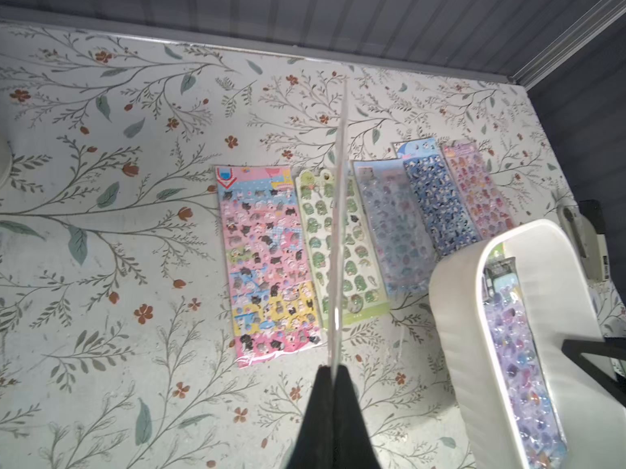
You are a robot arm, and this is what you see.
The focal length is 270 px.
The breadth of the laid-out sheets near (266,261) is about 9.5 cm.
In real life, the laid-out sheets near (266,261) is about 21.8 cm long.
